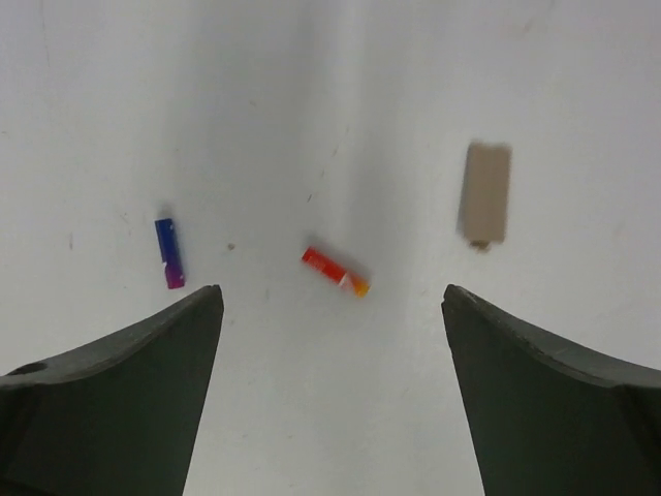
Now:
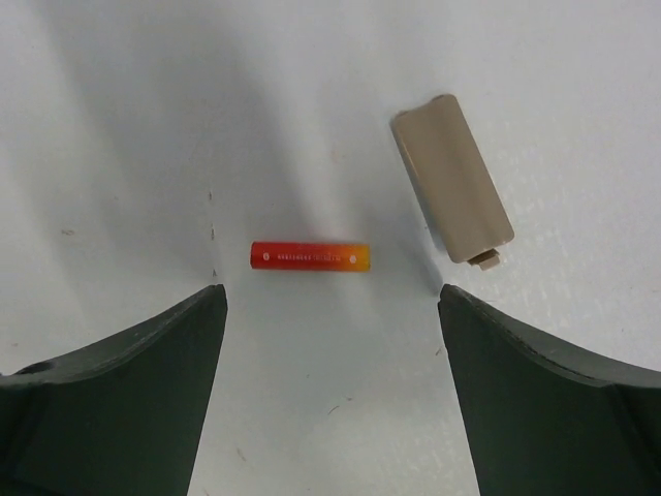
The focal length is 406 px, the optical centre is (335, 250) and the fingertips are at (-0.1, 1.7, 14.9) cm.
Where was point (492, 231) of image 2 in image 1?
[492, 231]
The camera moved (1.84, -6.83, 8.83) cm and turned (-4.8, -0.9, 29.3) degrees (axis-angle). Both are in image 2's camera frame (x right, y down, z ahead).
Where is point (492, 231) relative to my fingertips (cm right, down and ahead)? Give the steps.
Same point in image 1: (492, 231)
Lens distortion: small
With the camera's turn undone = (492, 231) rotated by (4.8, 0.9, -29.3) degrees = (463, 120)
Disparity in y = 120 - 231 = -111 px
Pixels from centre = 120 - 250 = -130 px
Depth = (focal length · move down - pixels from centre · move ahead) / disparity = (406 · (-6.83) - (-130) · 8.83) / (-111) = (-2772.98 - (-1147.9)) / (-111) = -1625.08 / (-111) = 14.6 cm
Right of the camera = (x - centre x) · depth / focal length = (492 - 335) · 14.6 / 406 = 5.6 cm
Down from the camera = (y - centre y) · depth / focal length = (231 - 250) · 14.6 / 406 = -0.7 cm
Offset = (right, down, depth) - fingertips = (5.6, -0.7, 14.6) - (-0.1, 1.7, 14.9) = (5.7, -2.4, -0.3) cm
Would the fingertips close on that exact spot? no
